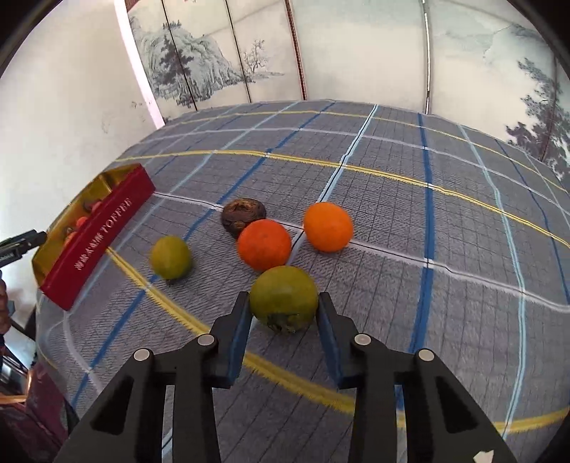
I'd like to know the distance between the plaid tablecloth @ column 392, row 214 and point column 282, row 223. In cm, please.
9.8
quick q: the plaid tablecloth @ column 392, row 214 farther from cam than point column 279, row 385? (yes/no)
Yes
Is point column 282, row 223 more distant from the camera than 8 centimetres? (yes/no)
Yes
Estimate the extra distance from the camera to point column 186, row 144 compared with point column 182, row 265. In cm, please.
25.4
